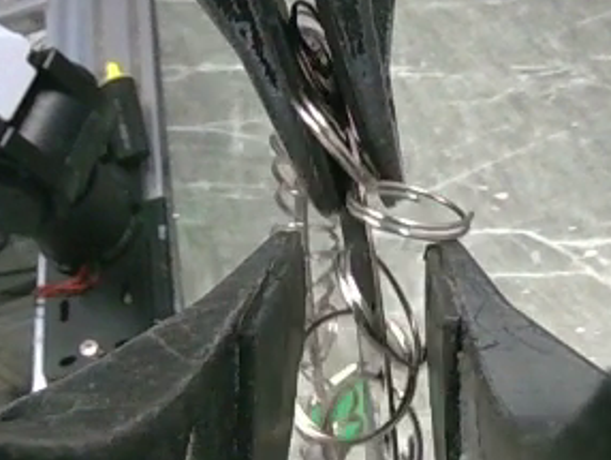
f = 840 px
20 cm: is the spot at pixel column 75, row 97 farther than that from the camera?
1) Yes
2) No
1
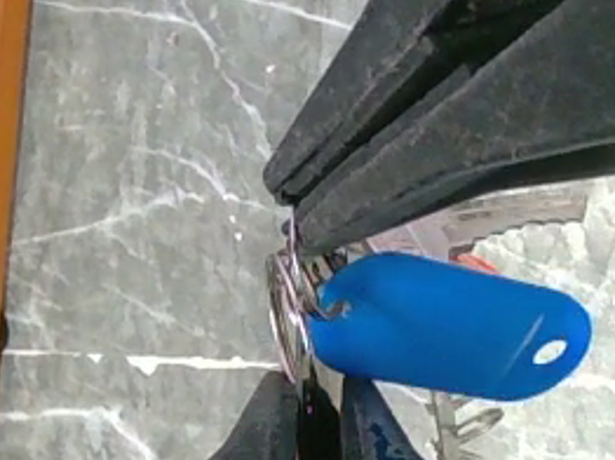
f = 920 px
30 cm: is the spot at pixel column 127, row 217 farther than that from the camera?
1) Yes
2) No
1
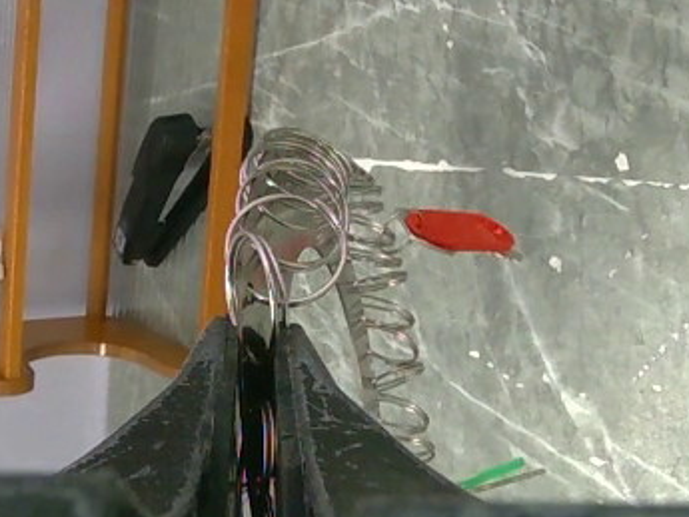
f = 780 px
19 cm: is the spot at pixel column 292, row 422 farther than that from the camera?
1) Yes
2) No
2
